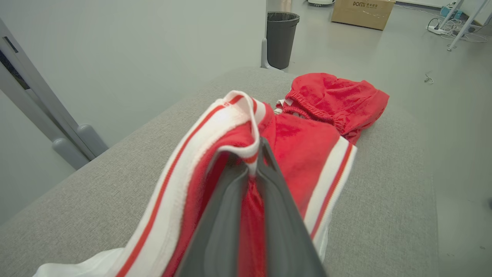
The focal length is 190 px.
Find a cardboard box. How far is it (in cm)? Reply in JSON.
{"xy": [363, 13], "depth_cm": 208.9}
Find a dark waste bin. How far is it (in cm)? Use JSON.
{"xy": [282, 38], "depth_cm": 117.4}
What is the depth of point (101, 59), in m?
0.531
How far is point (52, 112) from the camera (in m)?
0.483
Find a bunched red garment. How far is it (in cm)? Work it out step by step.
Pixel: (338, 96)
Edges: (292, 82), (376, 120)
Apparent size = sqrt((376 - 292)**2 + (120 - 82)**2) = 92 px
Real size ~ 16.1 cm
Depth = focal length * real size / apparent size = 190 * 16.1 / 92 = 33.3 cm
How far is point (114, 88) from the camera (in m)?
0.593
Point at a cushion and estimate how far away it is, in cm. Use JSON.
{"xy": [392, 215], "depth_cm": 23.8}
